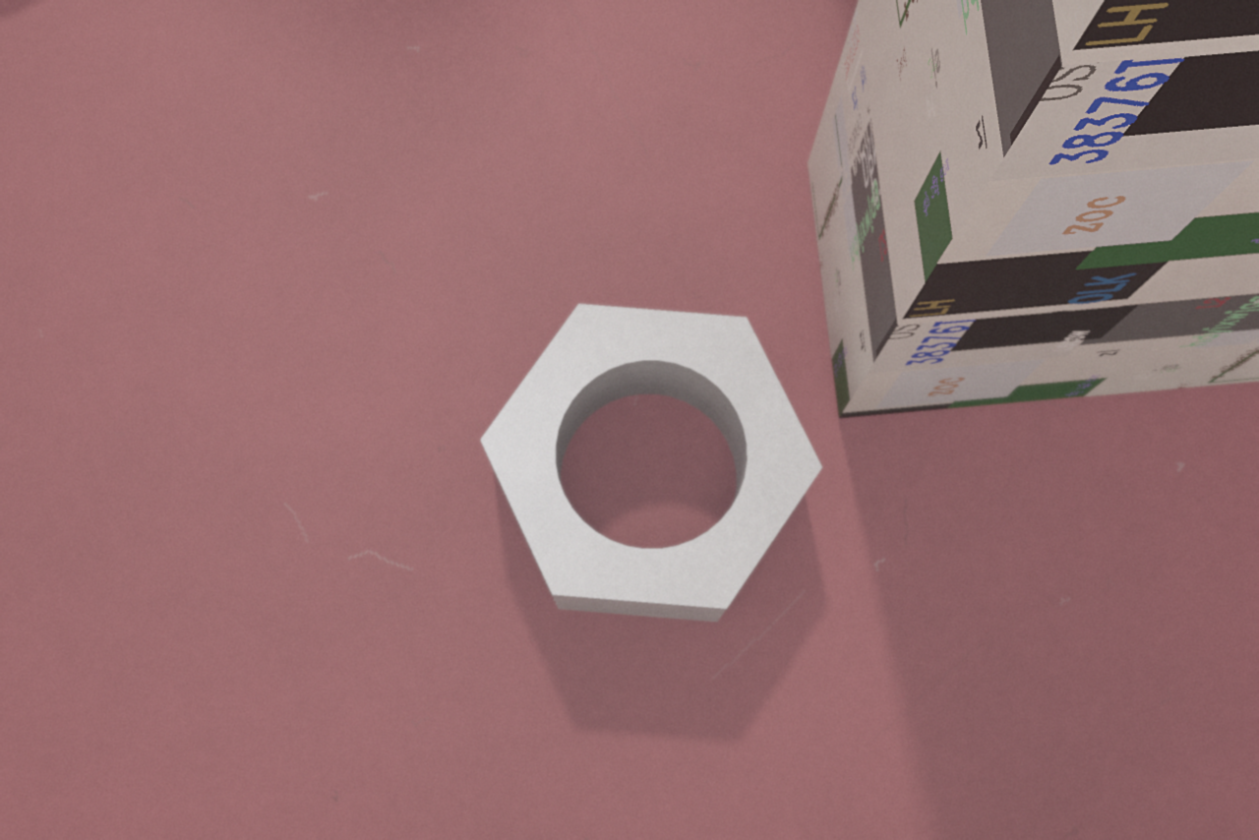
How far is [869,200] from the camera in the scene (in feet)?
0.644

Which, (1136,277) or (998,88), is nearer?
(998,88)

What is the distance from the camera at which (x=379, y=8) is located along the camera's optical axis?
249 mm

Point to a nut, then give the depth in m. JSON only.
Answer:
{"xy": [688, 373], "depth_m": 0.220}

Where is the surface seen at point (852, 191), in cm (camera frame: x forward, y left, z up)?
(20.7, -2.8, 2.9)

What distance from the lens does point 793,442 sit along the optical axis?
8.46 inches

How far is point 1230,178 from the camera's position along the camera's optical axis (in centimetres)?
14.5

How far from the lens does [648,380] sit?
228mm

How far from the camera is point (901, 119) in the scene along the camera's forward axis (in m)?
0.174

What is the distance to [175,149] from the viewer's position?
24.4 centimetres

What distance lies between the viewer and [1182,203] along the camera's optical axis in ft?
0.495

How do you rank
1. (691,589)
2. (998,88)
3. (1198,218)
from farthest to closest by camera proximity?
(691,589), (1198,218), (998,88)

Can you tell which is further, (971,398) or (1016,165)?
(971,398)

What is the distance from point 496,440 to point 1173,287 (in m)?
0.086

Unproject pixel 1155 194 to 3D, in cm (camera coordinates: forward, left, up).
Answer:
(14.7, -4.7, 2.0)

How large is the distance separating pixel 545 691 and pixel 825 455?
0.169 feet

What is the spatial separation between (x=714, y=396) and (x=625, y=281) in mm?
27
